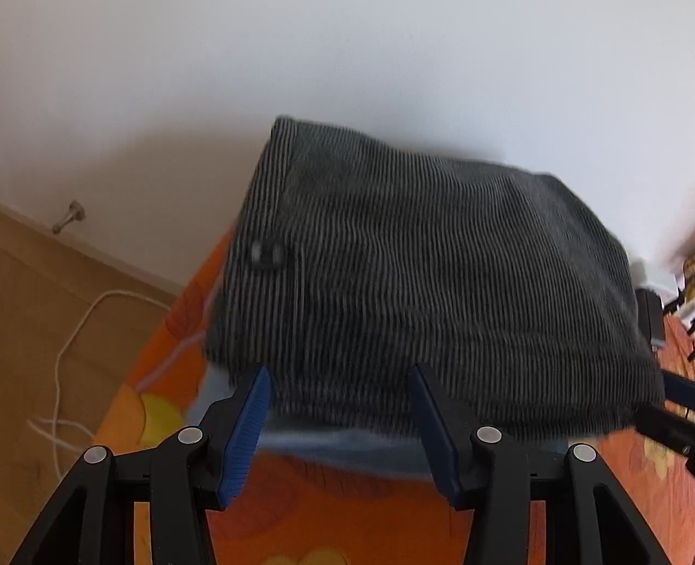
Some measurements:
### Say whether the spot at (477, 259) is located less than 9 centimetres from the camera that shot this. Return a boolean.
False

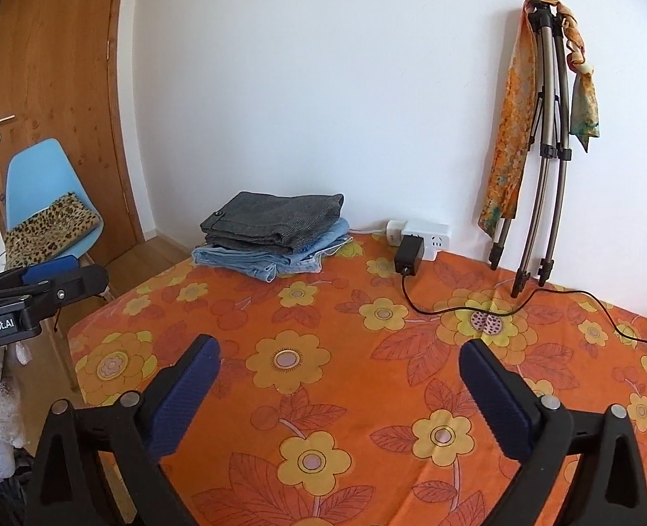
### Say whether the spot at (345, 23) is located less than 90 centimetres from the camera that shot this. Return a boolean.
True

